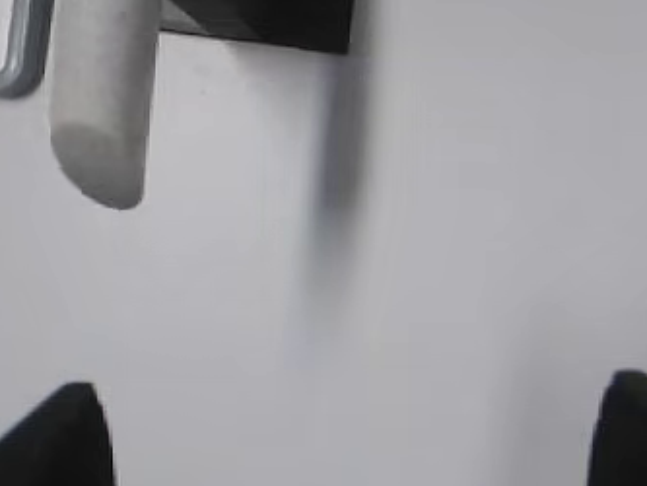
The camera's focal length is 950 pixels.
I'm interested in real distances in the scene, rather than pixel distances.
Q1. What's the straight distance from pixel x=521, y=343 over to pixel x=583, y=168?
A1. ~7cm.

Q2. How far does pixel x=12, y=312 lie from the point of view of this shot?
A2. ~37cm.

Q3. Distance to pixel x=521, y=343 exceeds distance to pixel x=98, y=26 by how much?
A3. ~14cm.

